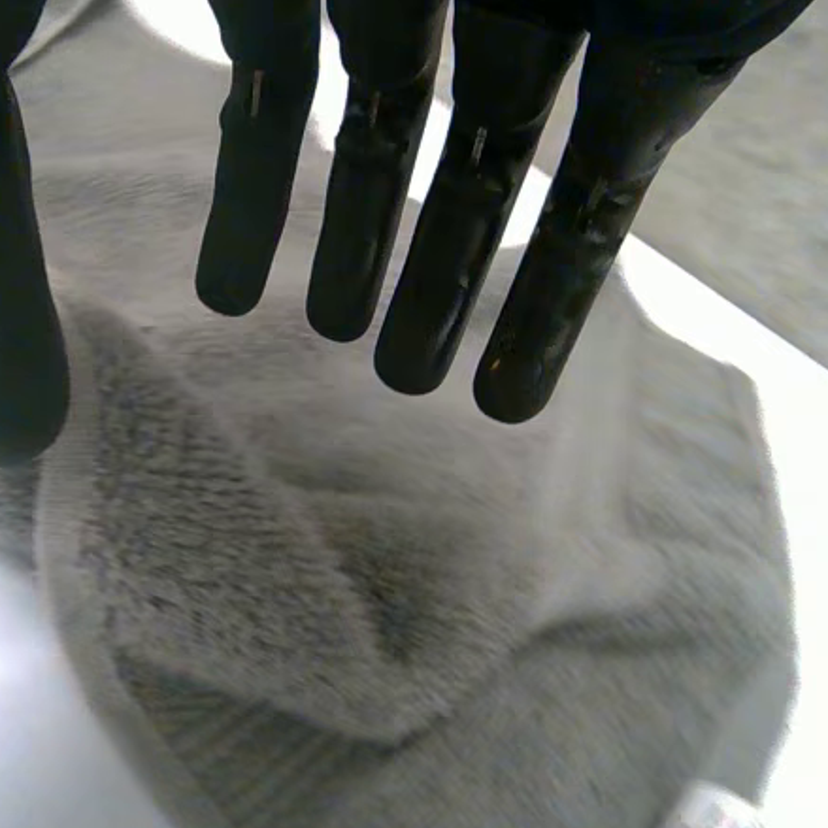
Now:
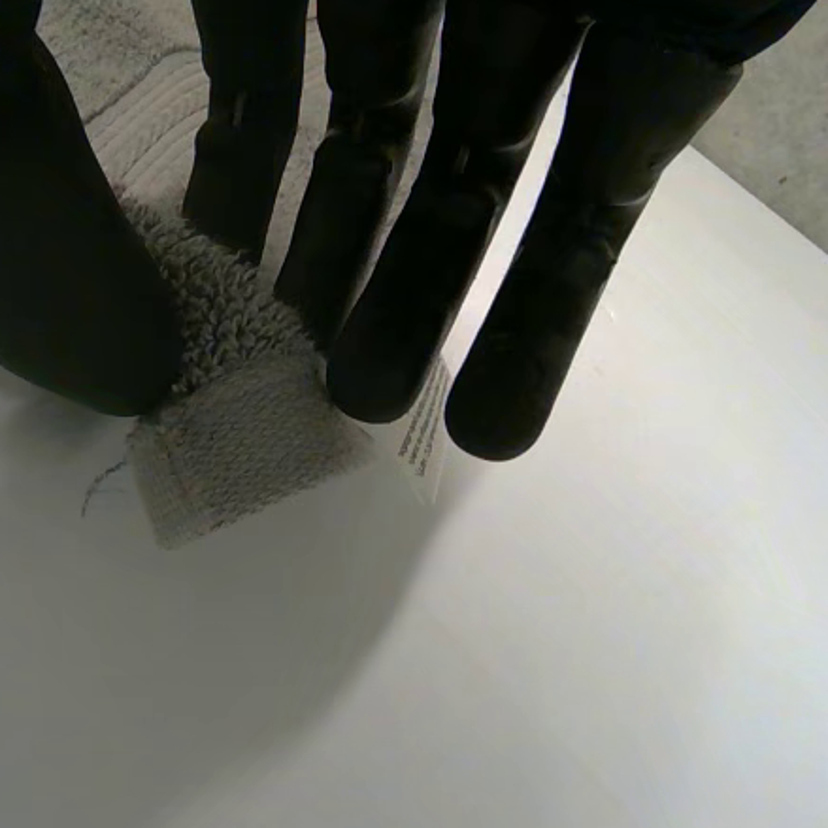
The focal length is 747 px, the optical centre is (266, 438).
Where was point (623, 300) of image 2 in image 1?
out of view
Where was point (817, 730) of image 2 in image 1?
out of view
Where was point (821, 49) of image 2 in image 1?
out of view
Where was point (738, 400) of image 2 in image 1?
out of view
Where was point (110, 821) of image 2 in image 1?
out of view
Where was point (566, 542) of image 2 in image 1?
out of view
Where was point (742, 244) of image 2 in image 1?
out of view
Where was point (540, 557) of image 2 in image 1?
out of view
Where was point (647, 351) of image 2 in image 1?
out of view
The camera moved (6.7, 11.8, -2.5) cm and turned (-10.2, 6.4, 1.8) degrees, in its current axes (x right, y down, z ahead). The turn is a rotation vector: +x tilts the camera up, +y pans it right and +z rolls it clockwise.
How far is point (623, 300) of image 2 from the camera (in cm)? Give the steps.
Match in image 1: out of view, so can't triangulate
Depth ≈ 29.2 cm
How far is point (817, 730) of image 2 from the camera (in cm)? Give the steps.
Match in image 1: out of view, so can't triangulate
Depth ≈ 18.9 cm
